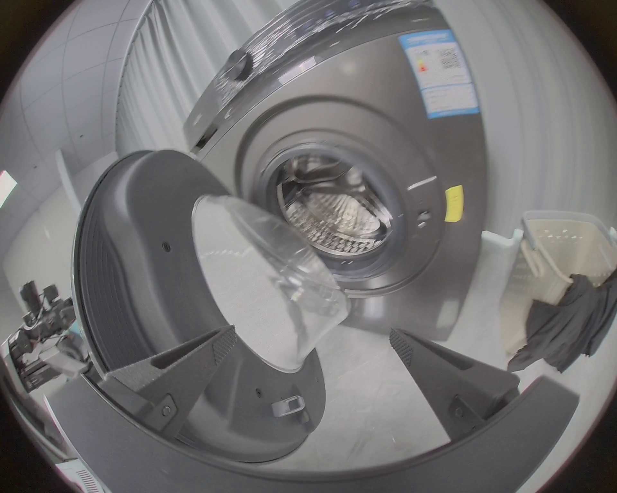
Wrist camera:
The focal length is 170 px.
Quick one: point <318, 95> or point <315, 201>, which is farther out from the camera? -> Point <315, 201>
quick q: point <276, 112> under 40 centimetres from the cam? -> Yes
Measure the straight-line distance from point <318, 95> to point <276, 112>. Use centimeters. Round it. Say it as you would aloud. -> Eight centimetres
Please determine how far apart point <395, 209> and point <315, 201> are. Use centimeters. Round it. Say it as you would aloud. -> Forty-four centimetres
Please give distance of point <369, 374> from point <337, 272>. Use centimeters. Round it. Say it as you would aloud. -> Thirty-six centimetres
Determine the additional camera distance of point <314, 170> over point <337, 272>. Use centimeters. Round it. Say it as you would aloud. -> Sixteen centimetres
